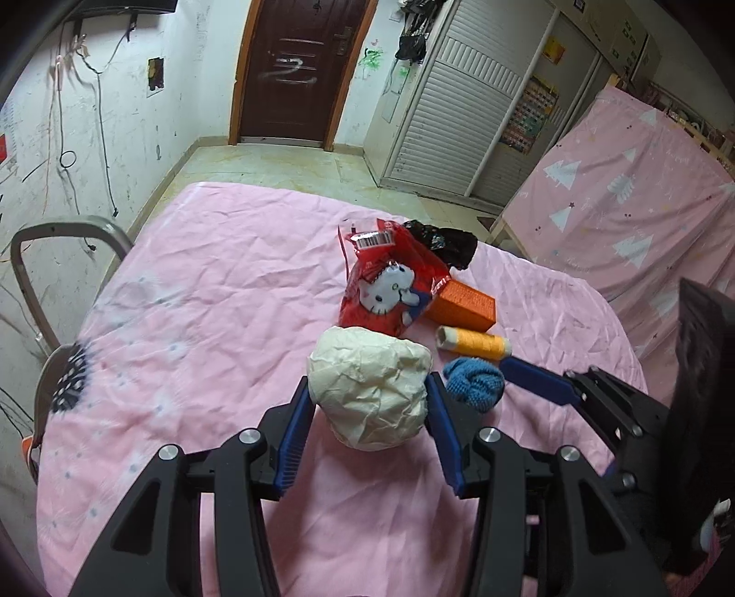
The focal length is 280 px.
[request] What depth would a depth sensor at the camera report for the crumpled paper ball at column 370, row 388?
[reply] Around 0.101 m.
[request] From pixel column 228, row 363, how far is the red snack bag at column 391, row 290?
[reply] Around 0.095 m.
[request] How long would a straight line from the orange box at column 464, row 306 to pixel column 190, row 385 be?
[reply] ~0.170 m
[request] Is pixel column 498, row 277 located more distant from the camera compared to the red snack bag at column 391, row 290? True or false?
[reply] True.
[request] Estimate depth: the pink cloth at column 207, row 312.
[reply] That's 0.145 m.
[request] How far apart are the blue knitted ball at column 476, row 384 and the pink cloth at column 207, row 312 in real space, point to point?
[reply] Close to 0.158 m.
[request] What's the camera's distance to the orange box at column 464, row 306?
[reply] That's 0.180 m.
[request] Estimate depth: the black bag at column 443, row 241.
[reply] Looks like 0.193 m.
